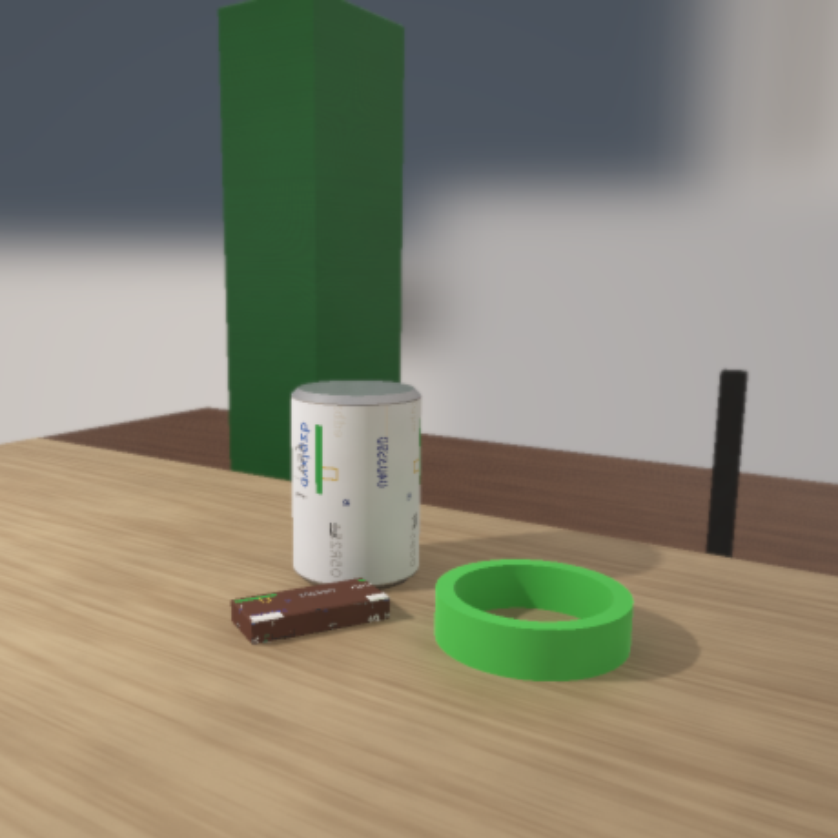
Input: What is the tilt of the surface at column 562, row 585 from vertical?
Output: About 0 degrees
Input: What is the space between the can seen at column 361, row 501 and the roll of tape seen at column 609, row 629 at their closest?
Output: About 43 mm
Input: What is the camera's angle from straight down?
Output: About 80 degrees
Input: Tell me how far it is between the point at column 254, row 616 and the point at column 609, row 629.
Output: About 164 mm
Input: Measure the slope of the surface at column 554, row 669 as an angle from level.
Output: About 90 degrees
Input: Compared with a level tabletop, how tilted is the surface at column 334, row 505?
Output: About 90 degrees
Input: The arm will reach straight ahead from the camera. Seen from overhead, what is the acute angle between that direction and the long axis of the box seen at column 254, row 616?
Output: About 60 degrees
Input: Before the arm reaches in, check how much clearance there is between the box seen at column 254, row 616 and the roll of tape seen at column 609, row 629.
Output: About 25 mm
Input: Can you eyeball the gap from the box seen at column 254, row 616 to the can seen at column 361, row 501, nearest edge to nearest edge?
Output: About 7 mm
